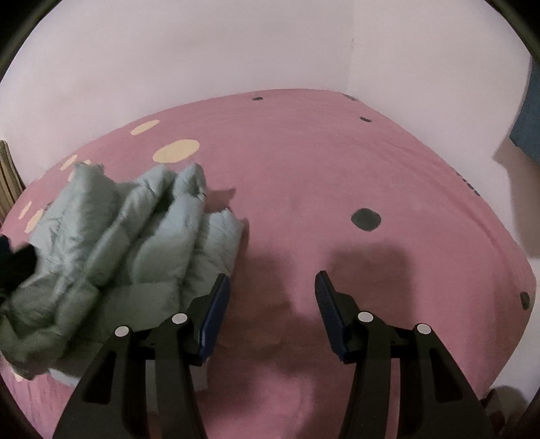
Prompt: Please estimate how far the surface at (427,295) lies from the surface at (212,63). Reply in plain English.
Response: The distance is about 80.0 centimeters.

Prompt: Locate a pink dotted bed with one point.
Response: (320,175)

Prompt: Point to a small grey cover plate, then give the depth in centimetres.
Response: This photo doesn't show any small grey cover plate.

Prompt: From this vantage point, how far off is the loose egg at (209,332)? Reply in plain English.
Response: The camera can't see the loose egg from here.

